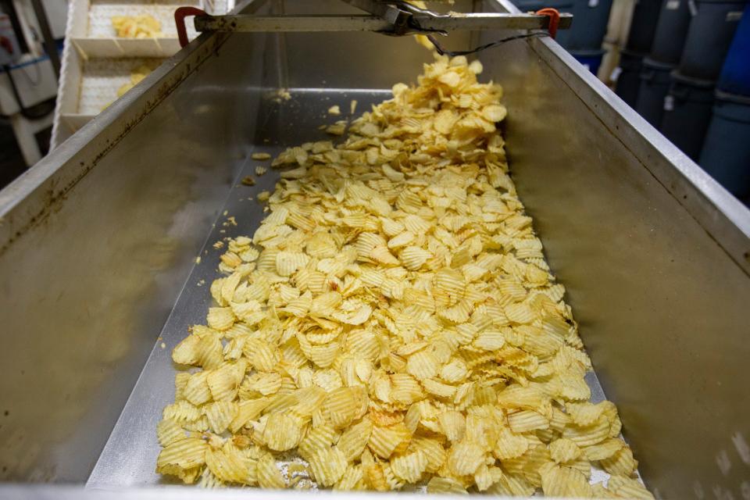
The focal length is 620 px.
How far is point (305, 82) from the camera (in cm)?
155.2
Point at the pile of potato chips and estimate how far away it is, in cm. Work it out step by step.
Pixel: (137, 26)
Endpoints: (112, 24), (161, 28)
Size in pixels = sqrt((161 - 112)^2 + (28 - 24)^2) = 49 px
Physical size: about 10.5 cm
Distance from the camera = focal length * physical size / size in pixels = 620 * 10.5 / 49 = 132.9 cm
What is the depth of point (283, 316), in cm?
82.7
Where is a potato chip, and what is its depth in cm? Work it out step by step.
Pixel: (588, 433)
Endpoints: (563, 437), (608, 429)
Size in pixels = sqrt((608 - 563)^2 + (437 - 429)^2) = 46 px
Physical size: about 5.3 cm
Distance from the camera = focal length * physical size / size in pixels = 620 * 5.3 / 46 = 71.4 cm
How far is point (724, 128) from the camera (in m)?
1.51
